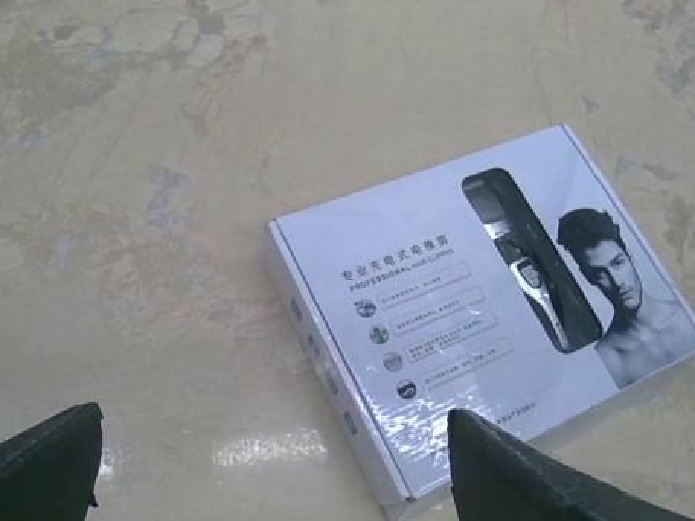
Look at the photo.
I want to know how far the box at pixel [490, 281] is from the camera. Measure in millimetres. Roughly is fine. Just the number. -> 423
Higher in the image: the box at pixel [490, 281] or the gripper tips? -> the box at pixel [490, 281]
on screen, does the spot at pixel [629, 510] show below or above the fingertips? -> below
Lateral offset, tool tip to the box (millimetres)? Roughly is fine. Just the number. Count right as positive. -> 141
